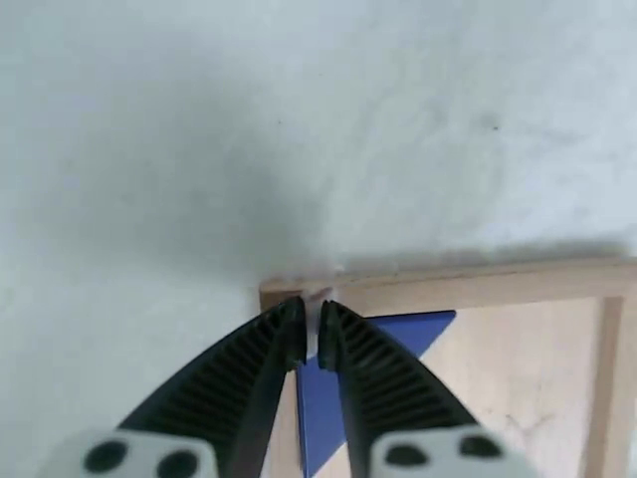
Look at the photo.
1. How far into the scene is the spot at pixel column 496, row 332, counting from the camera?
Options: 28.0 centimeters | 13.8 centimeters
13.8 centimeters
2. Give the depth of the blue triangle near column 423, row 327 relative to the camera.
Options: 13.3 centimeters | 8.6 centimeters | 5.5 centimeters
13.3 centimeters
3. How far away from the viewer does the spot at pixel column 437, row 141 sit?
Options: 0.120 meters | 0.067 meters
0.120 meters
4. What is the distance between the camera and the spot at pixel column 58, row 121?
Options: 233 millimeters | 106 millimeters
106 millimeters
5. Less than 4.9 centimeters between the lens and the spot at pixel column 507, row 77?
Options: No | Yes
No
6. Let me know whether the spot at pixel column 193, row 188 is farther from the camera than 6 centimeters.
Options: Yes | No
Yes
